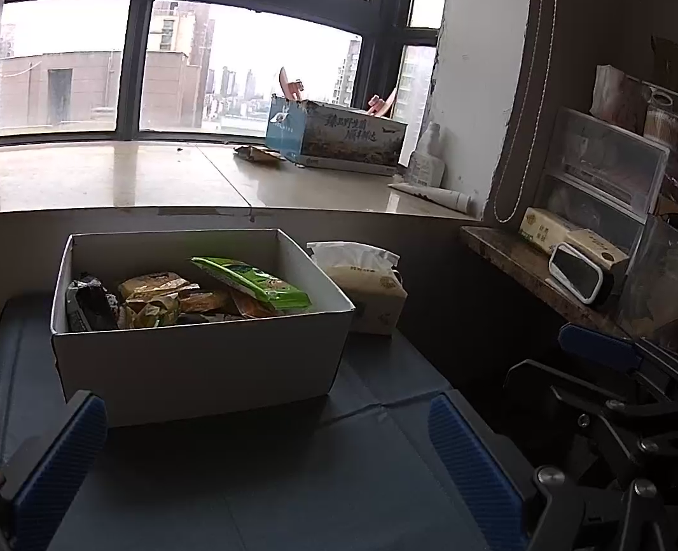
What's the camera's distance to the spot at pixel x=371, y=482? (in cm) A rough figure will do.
35 centimetres.
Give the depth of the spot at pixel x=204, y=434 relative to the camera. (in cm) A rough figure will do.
35 centimetres.
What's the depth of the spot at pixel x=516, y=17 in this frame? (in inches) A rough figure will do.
27 inches.
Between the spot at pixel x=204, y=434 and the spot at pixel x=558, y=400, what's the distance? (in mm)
326 millimetres.
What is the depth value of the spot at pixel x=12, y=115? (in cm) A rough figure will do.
70 centimetres.
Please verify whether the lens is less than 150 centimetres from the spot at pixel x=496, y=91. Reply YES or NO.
YES.
